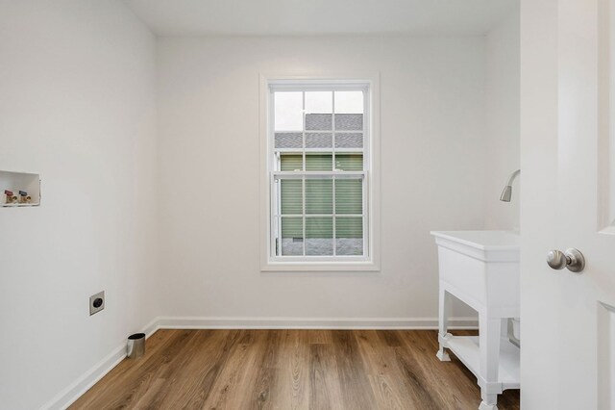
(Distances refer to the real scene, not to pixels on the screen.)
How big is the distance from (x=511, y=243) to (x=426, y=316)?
1047mm

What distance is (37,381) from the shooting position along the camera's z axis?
1.63 meters

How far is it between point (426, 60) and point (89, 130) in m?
2.62

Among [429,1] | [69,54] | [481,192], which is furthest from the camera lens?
[481,192]

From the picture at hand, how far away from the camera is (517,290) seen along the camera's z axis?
172 cm

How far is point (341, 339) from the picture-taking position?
8.70 ft

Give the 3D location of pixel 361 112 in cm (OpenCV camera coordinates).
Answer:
(50, -85, 305)

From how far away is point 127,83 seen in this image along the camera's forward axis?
2434mm

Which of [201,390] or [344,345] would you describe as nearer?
[201,390]

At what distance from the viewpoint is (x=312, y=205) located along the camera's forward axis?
3.06 meters

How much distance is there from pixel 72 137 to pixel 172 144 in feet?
3.31

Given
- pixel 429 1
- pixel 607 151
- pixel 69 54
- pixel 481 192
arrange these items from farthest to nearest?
pixel 481 192 → pixel 429 1 → pixel 69 54 → pixel 607 151

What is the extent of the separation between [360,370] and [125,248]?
185 cm

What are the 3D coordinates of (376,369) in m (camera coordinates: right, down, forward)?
(0.45, 1.07, 2.17)

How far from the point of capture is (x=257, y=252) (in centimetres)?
289

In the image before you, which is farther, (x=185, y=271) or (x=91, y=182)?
(x=185, y=271)

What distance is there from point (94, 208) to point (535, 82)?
2403mm

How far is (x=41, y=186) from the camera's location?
5.50 ft

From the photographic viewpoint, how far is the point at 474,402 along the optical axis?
1.82 m

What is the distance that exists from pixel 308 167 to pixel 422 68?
4.25ft

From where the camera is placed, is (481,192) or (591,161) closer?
(591,161)

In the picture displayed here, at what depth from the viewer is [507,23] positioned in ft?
8.39

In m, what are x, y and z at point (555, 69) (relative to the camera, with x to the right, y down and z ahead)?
(0.89, -0.48, 1.19)
